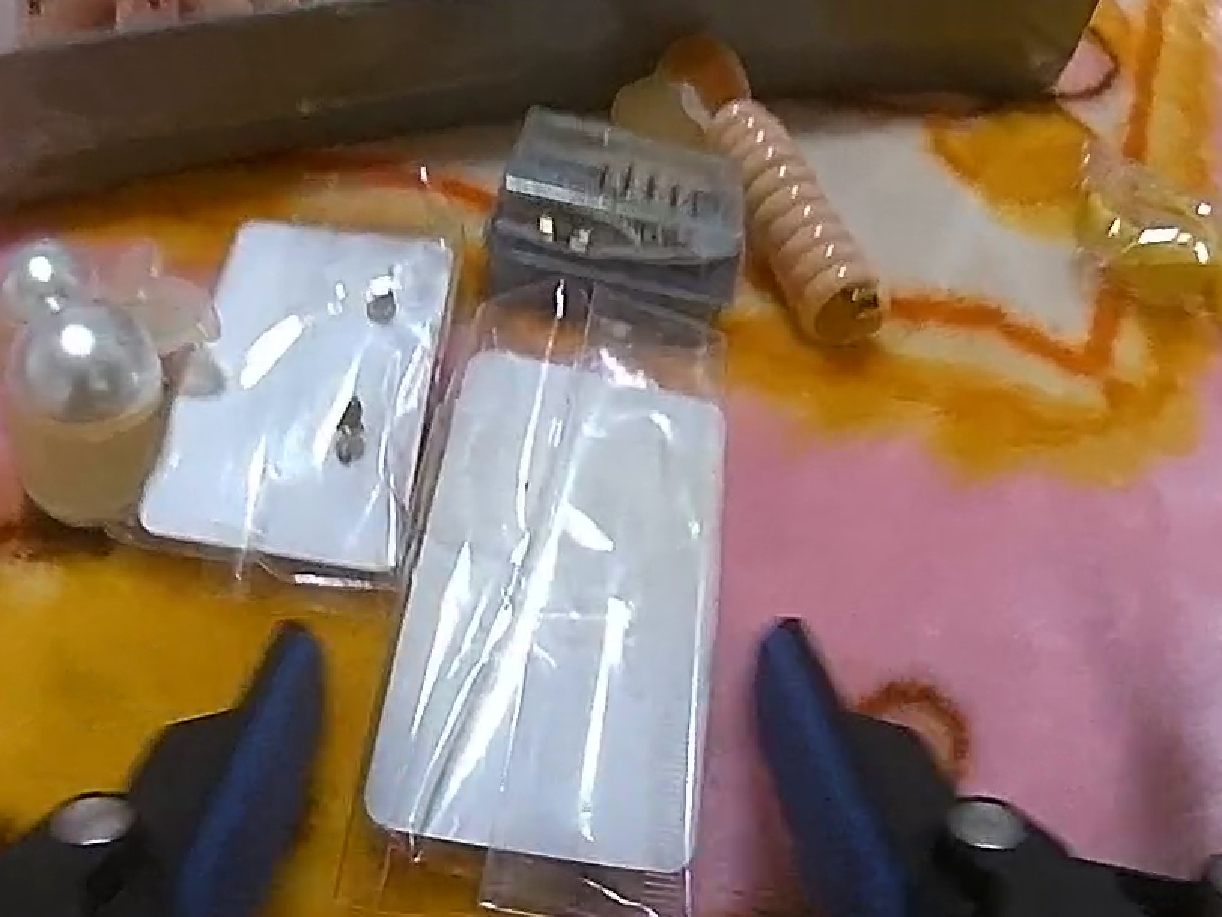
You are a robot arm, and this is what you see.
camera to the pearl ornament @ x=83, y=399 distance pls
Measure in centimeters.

12.1 centimeters

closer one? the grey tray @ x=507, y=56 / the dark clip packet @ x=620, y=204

the dark clip packet

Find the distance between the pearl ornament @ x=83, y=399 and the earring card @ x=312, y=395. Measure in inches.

1.4 inches

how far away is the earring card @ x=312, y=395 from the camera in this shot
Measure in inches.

5.6 inches

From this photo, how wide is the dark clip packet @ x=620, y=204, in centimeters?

4.2 centimeters

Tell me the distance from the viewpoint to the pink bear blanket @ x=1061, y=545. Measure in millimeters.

142 millimeters

